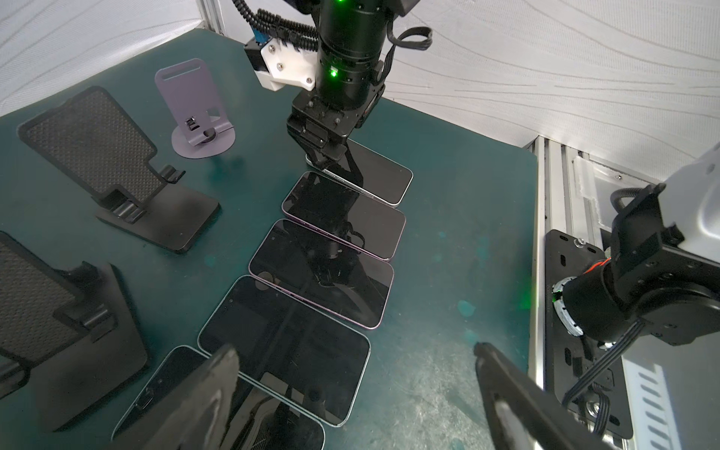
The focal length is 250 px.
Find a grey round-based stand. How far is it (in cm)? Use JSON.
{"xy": [203, 150], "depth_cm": 34.9}
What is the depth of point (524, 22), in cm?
36.2
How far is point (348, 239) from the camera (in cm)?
29.9
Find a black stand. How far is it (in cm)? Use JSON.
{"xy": [83, 135], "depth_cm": 20.7}
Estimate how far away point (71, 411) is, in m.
0.19
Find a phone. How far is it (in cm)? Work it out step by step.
Location: (303, 355)
Edges: (216, 308), (358, 387)
Apparent span = sqrt((358 - 216)^2 + (387 - 308)^2) = 162 px
True span: about 14.8 cm
Distance from the camera = focal length * true span / apparent span = 250 * 14.8 / 162 = 22.8 cm
